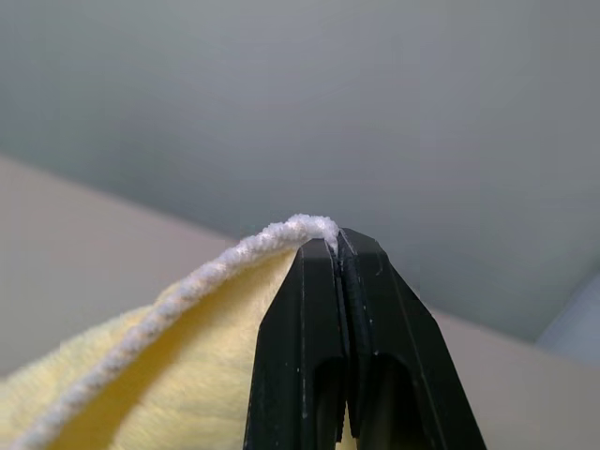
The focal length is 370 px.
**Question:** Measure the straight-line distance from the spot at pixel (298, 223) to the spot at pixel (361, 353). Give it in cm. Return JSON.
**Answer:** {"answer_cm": 4.2}

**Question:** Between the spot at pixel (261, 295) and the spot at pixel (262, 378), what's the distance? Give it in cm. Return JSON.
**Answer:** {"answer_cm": 3.9}

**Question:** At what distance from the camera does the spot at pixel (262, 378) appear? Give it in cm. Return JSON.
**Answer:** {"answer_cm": 6.0}

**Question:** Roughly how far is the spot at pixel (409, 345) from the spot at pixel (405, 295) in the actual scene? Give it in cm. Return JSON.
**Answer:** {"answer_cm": 1.1}

